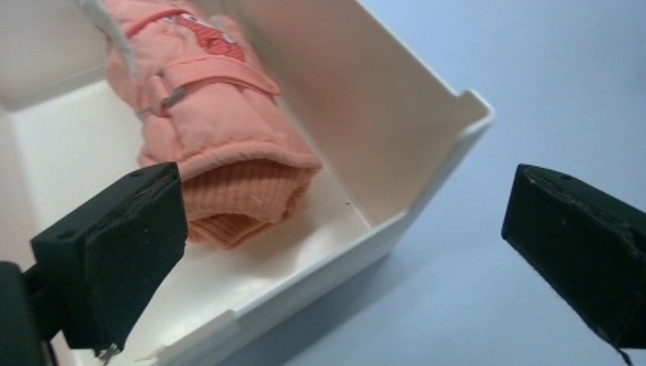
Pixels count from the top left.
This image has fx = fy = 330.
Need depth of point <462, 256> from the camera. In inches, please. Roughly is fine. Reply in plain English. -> Point <462, 256> has a depth from the camera of 9in.
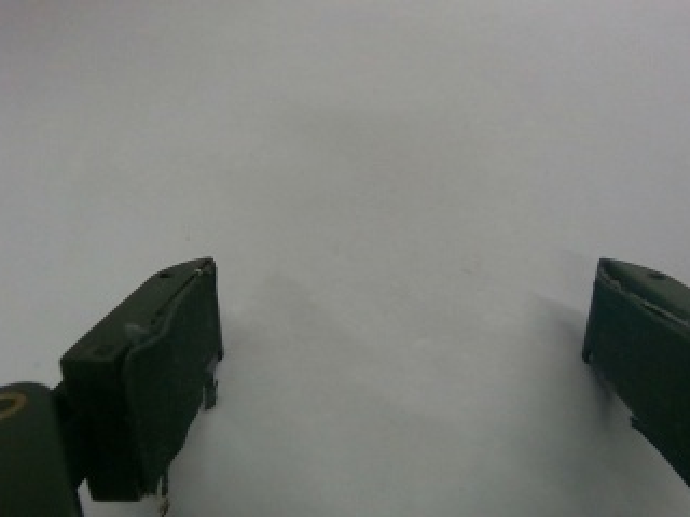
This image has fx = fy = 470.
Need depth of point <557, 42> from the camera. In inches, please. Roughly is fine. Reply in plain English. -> Point <557, 42> has a depth from the camera of 6in.
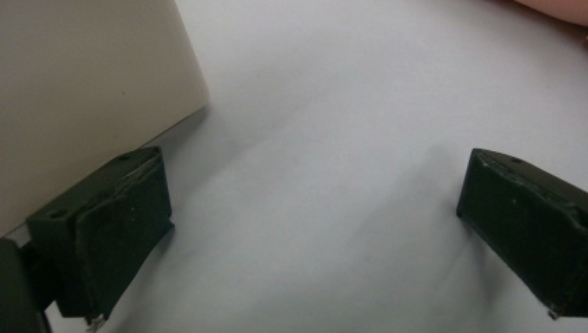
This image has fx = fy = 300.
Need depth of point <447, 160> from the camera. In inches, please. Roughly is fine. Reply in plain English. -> Point <447, 160> has a depth from the camera of 4in.
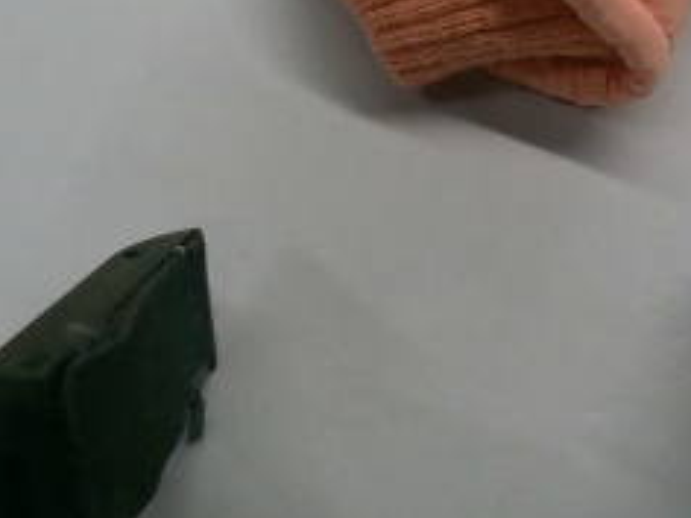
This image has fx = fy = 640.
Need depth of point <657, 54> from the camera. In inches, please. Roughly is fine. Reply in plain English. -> Point <657, 54> has a depth from the camera of 4in.
